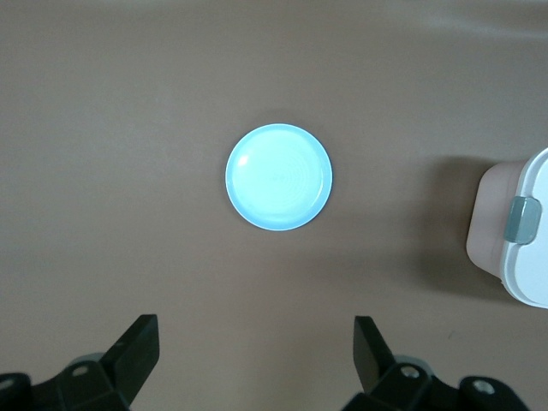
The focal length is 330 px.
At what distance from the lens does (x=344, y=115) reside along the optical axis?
59.3 centimetres

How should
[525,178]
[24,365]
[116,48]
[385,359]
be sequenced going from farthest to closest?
[24,365] > [116,48] > [525,178] > [385,359]

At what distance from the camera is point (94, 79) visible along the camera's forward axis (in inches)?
22.67

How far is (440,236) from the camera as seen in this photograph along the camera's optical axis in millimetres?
618

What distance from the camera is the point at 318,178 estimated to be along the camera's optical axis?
1.939ft

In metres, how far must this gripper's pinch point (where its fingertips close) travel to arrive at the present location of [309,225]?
0.45

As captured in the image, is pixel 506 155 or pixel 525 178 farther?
pixel 506 155

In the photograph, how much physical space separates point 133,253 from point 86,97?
0.944 ft

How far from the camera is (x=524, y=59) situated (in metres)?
0.59

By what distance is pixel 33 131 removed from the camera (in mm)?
582

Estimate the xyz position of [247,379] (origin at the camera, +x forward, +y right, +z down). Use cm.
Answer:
(63.4, -5.6, 32.8)

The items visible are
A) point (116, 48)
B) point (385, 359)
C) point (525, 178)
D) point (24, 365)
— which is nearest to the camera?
point (385, 359)

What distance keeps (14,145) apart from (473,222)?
32.57 inches

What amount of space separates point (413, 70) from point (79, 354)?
80.7cm

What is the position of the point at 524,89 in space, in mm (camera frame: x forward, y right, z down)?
(596, 449, -217)

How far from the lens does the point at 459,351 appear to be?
0.64 meters

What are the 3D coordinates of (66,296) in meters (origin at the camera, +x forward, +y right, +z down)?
(0.610, -0.390, 0.162)

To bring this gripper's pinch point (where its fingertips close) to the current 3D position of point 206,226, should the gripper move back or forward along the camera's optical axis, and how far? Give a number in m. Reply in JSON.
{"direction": "forward", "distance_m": 0.440}

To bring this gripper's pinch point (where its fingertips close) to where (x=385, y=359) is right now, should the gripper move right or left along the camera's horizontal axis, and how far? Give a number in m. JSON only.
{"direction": "right", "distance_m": 0.049}

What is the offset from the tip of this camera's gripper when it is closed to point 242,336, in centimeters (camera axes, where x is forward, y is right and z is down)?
(46.2, -5.4, 17.9)

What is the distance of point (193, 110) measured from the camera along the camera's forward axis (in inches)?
23.02

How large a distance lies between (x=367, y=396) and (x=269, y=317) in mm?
560

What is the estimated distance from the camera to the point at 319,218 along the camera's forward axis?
0.61 metres

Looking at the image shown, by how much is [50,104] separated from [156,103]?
0.611 ft

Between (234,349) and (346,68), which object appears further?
(234,349)

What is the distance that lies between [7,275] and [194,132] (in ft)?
1.42

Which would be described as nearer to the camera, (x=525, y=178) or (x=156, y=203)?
(x=525, y=178)
